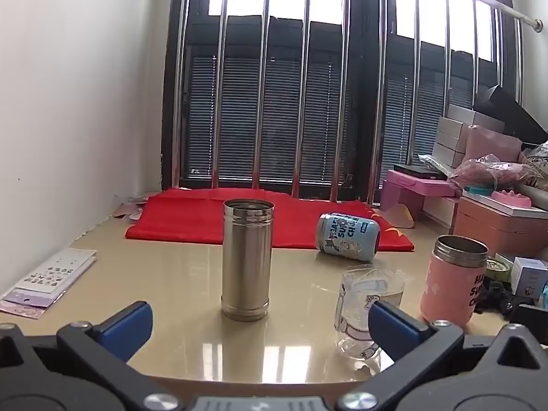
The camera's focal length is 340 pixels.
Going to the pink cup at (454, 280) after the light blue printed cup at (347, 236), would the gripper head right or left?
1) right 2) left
1
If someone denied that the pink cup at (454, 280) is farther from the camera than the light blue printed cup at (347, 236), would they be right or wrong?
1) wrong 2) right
2
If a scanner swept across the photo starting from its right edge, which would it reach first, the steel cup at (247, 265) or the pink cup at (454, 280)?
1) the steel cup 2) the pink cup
2
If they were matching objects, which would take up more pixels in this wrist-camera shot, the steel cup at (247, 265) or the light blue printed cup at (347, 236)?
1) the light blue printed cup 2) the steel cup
2
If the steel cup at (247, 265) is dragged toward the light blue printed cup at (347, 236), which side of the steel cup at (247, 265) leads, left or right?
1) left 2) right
2
